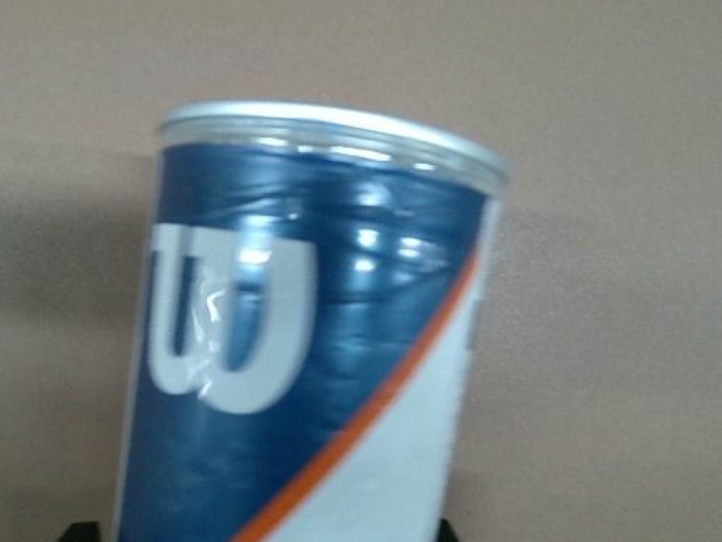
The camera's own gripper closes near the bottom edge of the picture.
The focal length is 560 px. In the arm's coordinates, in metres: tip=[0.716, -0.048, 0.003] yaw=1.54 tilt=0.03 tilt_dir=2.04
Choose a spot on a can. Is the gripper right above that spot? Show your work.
Can: at (295, 415)
Where the gripper would land: (262, 524)
Offset right in the image ≈ 0.008 m
Offset up in the image ≈ 0.053 m
Image right, in the arm's axes = (cos(yaw), sin(yaw)) = (cos(1.54), sin(1.54)) = (0.031, 1.000)
Image up, in the arm's axes = (-sin(yaw), cos(yaw)) = (-1.000, 0.031)
Move = offset right × image right + offset up × image up = 0.008 × (0.031, 1.000) + 0.053 × (-1.000, 0.031) = (-0.053, 0.010) m
Target = tip + move = (0.716, -0.048) + (-0.053, 0.010) = (0.663, -0.038) m
Distance to move = √((-0.053)² + 0.010²) = 0.054 m
Lined up (within 0.02 m)? 0.054 ≥ 0.02, so no
